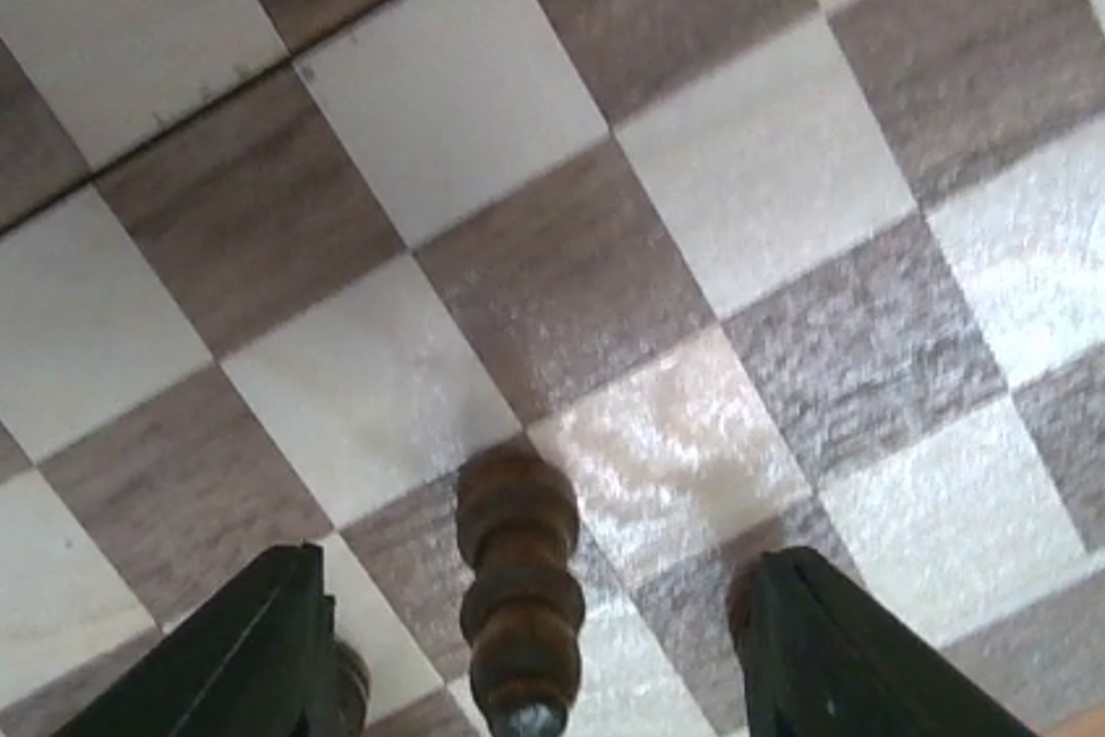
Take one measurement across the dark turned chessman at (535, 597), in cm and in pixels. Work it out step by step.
Real size ≈ 1.4 cm
Endpoints: (462, 600), (580, 596)
Apparent size = √((580 - 462)² + (600 - 596)²) = 118 px
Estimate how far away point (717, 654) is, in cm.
15.1
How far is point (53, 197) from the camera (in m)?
0.13
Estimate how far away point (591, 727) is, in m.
0.15
